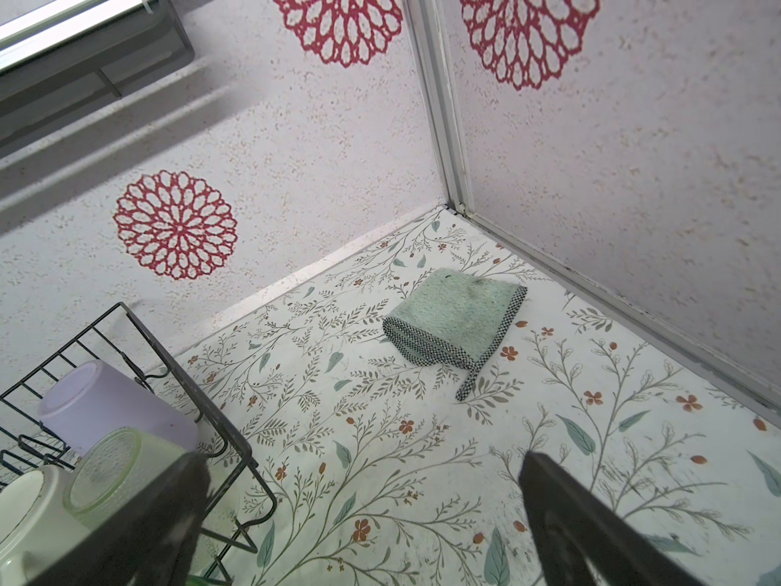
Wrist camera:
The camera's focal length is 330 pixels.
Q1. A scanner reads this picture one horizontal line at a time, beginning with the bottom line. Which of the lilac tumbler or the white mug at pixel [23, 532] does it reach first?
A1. The white mug.

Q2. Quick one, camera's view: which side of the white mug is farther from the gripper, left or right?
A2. Left.

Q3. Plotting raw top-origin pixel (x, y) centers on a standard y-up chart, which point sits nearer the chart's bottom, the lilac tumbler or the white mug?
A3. The lilac tumbler.

